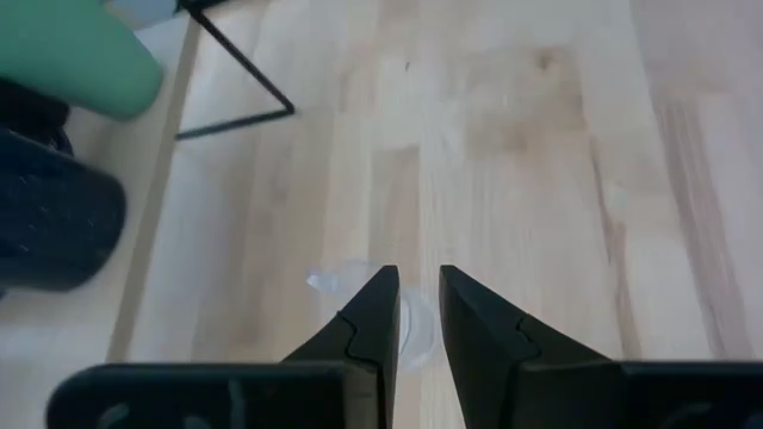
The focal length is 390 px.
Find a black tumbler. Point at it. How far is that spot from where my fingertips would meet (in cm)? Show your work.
Where the fingertips would meet: at (420, 285), depth ≈ 11.0 cm
Black tumbler: at (62, 200), depth ≈ 22.0 cm
Ahead = object depth - fingertip depth = 22.0 - 11.0 = 11.0 cm
Right of the fingertips ≈ -19.6 cm
Down from the fingertips ≈ -2.9 cm
Straight-line distance = √(ahead² + right² + down²) = √(11.0² + (-19.6)² + (-2.9)²) = 22.7 cm
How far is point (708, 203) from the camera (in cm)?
26.3
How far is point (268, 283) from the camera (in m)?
0.374
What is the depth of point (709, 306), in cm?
24.5
